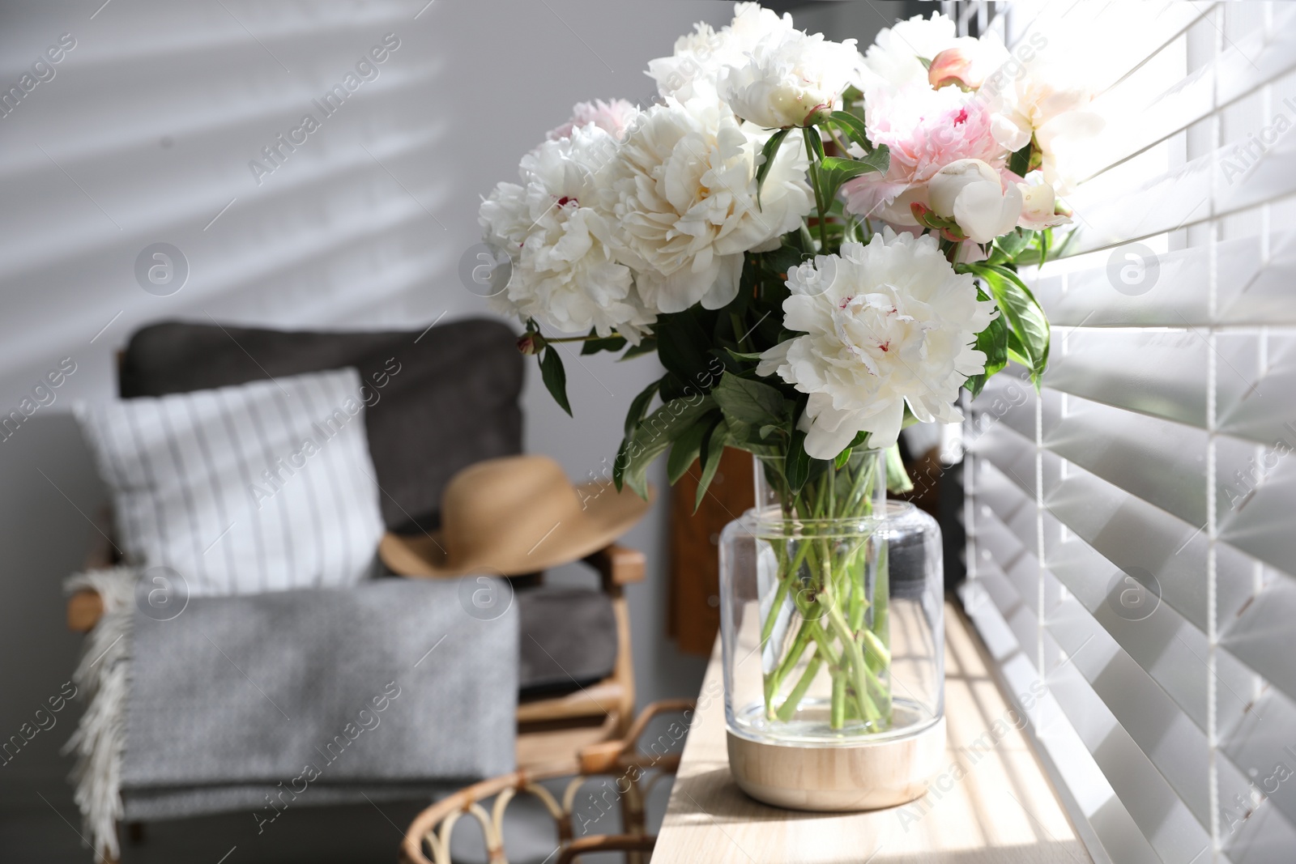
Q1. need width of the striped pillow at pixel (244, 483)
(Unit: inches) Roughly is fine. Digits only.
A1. 16

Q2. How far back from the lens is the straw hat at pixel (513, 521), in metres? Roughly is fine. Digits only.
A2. 2.03

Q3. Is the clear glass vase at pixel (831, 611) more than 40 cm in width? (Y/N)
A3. N

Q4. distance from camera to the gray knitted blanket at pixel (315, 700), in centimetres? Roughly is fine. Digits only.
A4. 181

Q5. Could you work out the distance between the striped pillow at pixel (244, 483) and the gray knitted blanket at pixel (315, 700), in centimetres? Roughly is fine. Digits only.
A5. 39

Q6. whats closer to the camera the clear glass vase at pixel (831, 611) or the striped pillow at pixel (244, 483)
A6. clear glass vase

